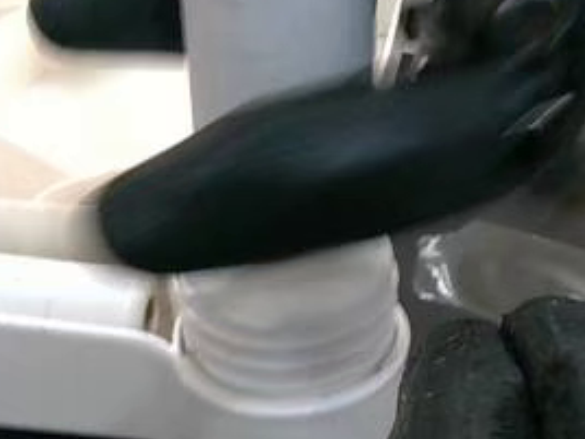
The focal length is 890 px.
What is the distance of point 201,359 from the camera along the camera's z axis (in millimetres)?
244

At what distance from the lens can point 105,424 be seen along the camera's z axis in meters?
0.270

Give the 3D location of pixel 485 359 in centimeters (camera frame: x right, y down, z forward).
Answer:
(1.7, 1.3, 7.8)

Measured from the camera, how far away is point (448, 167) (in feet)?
0.455

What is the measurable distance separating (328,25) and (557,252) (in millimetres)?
249

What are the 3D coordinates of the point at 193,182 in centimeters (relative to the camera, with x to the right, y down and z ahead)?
(-1.4, -0.5, 13.4)

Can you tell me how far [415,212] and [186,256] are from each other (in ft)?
0.116

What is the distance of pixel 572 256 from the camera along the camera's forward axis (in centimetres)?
39.2

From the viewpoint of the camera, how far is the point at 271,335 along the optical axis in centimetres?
23.0

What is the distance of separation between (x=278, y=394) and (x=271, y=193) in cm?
12.0

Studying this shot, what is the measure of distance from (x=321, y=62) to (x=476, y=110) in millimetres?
49

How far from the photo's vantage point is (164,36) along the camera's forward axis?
222 millimetres

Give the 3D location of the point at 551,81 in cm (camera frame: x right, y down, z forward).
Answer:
(4.5, -2.4, 15.2)

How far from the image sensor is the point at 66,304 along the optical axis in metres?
0.259

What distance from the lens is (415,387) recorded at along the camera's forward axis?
0.266 ft

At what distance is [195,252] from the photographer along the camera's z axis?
13.4cm

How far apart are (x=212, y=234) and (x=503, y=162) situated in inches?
1.88
